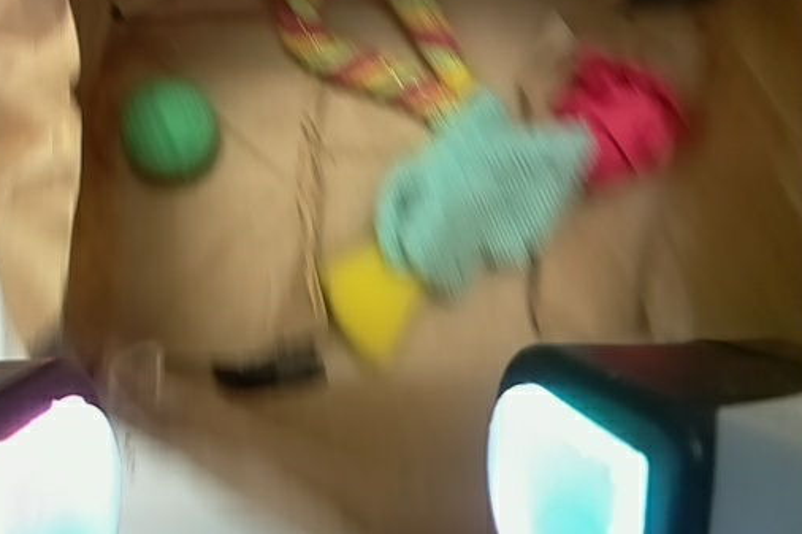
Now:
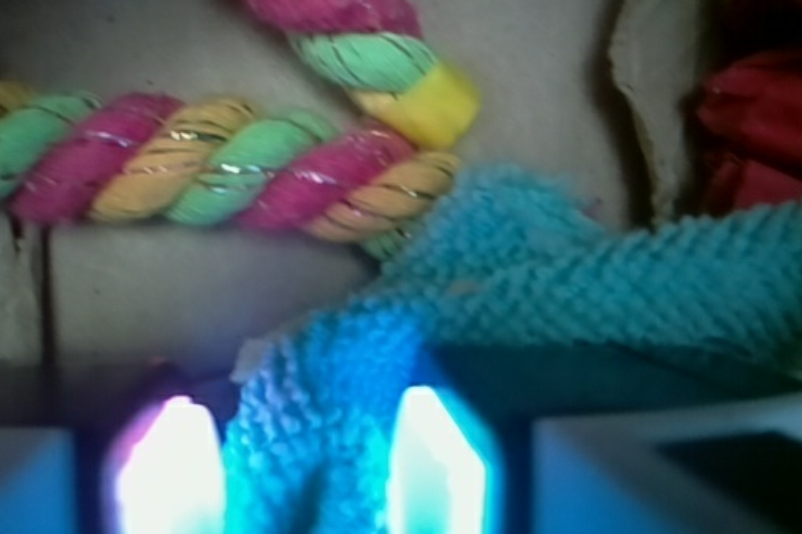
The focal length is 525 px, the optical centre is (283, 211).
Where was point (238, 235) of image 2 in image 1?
[383, 114]
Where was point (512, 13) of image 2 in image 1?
[494, 61]
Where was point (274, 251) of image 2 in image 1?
[394, 122]
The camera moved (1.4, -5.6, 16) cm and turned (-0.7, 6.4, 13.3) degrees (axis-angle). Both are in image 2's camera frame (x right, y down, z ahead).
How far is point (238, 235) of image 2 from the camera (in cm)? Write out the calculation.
Match in image 1: (383, 114)
Lens distortion: small
Corrected for the turn = (383, 114) rotated by (0.7, -6.4, -13.3) degrees = (299, 95)
Disparity in y = 95 - 235 = -140 px
Pixels from centre = 95 - 211 = -116 px
Depth = (focal length × move down - pixels from centre × move ahead) / disparity = (525 × (-5.6) - (-116) × 16) / (-140) = (-2940 - (-1856)) / (-140) = -1084 / (-140) = 7.7 cm
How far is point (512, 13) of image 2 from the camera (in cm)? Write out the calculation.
Match in image 1: (494, 61)
Lens distortion: small
Corrected for the turn = (494, 61) rotated by (0.7, -6.4, -13.3) degrees = (391, 23)
Disparity in x = 391 - 512 = -121 px
Pixels from centre = 391 - 283 = 108 px
Depth = (focal length × move right - pixels from centre × move ahead) / disparity = (525 × 1.4 - 108 × 16) / (-121) = (735 - 1728) / (-121) = -993 / (-121) = 8.2 cm
